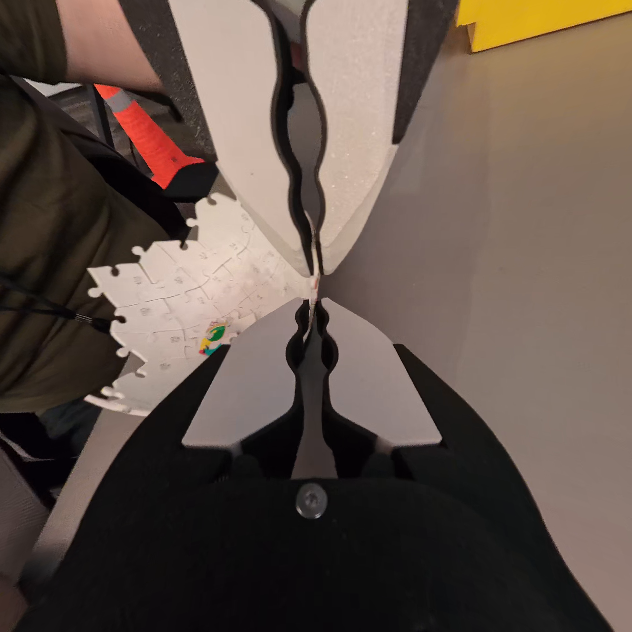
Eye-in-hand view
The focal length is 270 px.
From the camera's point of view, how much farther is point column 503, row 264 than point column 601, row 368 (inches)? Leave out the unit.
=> 1.4
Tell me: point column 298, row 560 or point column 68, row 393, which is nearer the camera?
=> point column 298, row 560
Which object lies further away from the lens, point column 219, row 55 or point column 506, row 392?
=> point column 506, row 392
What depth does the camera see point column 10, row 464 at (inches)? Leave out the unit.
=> 13.5
